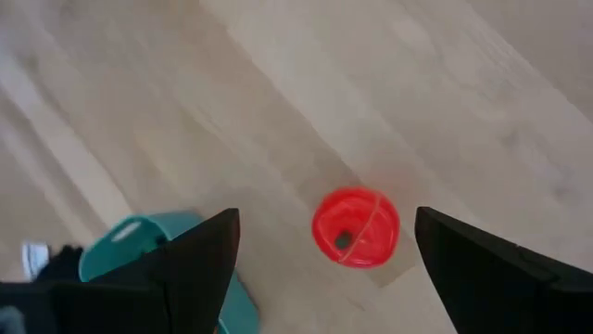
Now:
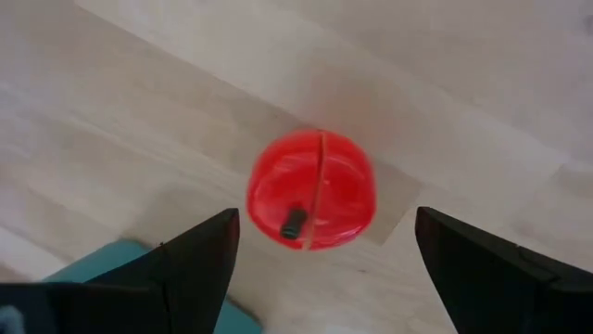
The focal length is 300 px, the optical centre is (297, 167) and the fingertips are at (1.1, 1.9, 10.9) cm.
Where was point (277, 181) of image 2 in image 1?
[341, 211]
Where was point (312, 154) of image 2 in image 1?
[369, 203]
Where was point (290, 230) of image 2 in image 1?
[339, 244]
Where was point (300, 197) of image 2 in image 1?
[352, 226]
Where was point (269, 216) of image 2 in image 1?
[327, 232]
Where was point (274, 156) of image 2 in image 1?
[343, 195]
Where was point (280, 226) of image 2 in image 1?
[333, 240]
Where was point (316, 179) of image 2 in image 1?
[366, 219]
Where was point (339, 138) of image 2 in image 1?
[386, 199]
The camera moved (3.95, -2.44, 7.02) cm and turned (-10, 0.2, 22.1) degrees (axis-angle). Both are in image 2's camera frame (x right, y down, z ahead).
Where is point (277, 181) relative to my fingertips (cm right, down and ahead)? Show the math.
In image 1: (341, 211)
Lens distortion: small
Without the rotation = (341, 211) rotated by (10, -0.2, -22.1) degrees = (343, 140)
Parallax in x = 343 − 277 = 66 px
Pixels from centre = 343 − 297 = 46 px
Depth = (focal length × move right − pixels from centre × move ahead) / parallax = (300 × 3.95 − 46 × 7.02) / 66 = (1185 − 322.92) / 66 = 862.08 / 66 = 13.1 cm
Right of the camera = (x − centre x) × depth / focal length = (277 − 297) × 13.1 / 300 = -0.9 cm
Down from the camera = (y − centre y) × depth / focal length = (181 − 167) × 13.1 / 300 = 0.6 cm
From the fingertips = (right, down, depth) − fingertips = (-0.9, 0.6, 13.1) − (1.1, 1.9, 10.9) = (-2.0, -1.3, 2.2) cm
If I closed now, would that point be between the fingertips? no
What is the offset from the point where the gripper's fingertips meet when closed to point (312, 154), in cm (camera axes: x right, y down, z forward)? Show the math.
In image 1: (369, 203)
Lens distortion: small
Without the rotation = (369, 203) rotated by (10, -0.2, -22.1) degrees = (366, 122)
Parallax in x = 366 − 312 = 54 px
Pixels from centre = 366 − 297 = 69 px
Depth = (focal length × move right − pixels from centre × move ahead) / parallax = (300 × 3.95 − 69 × 7.02) / 54 = (1185 − 484.38) / 54 = 700.62 / 54 = 13.0 cm
Right of the camera = (x − centre x) × depth / focal length = (312 − 297) × 13.0 / 300 = 0.7 cm
Down from the camera = (y − centre y) × depth / focal length = (154 − 167) × 13.0 / 300 = -0.6 cm
From the fingertips = (right, down, depth) − fingertips = (0.7, -0.6, 13.0) − (1.1, 1.9, 10.9) = (-0.4, -2.5, 2.1) cm
If I closed now, would that point be between the fingertips? no
